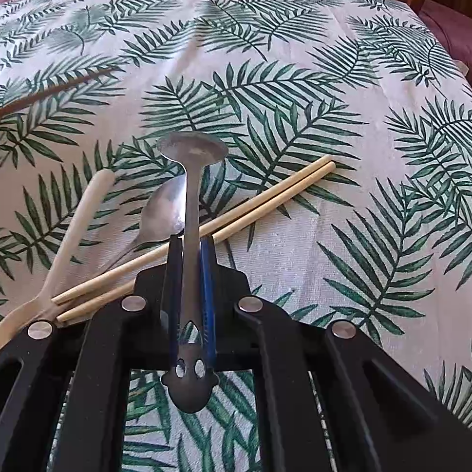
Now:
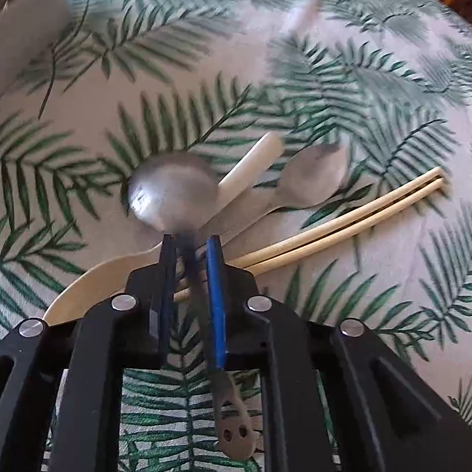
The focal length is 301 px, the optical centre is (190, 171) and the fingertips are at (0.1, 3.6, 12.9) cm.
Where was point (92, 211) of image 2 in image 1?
[9, 274]
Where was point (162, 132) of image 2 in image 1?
[53, 203]
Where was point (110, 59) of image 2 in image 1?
[18, 151]
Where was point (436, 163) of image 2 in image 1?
[332, 153]
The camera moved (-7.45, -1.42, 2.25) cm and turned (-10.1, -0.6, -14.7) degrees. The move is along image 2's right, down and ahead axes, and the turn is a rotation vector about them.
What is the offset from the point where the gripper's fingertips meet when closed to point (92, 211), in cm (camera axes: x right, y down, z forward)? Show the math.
In image 1: (9, 274)
Lens distortion: too large to triangulate
Depth: about 14.4 cm
Right of the camera: about -4.9 cm
Down from the camera: about 2.0 cm
From the fingertips = (right, down, depth) - fingertips = (-4.9, 2.0, 14.4) - (0.1, 3.6, 12.9) = (-5.0, -1.6, 1.5) cm
If I closed now, would that point be between the fingertips? no
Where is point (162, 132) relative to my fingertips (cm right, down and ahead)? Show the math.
In image 1: (53, 203)
Lens distortion: too large to triangulate
Depth: about 16.8 cm
Right of the camera = (x - centre x) * depth / focal length = (162 - 190) * 16.8 / 301 = -1.6 cm
Down from the camera = (y - centre y) * depth / focal length = (132 - 171) * 16.8 / 301 = -2.2 cm
From the fingertips = (right, down, depth) - fingertips = (-1.6, -2.2, 16.8) - (0.1, 3.6, 12.9) = (-1.7, -5.8, 3.9) cm
If I closed now, would that point be between the fingertips? no
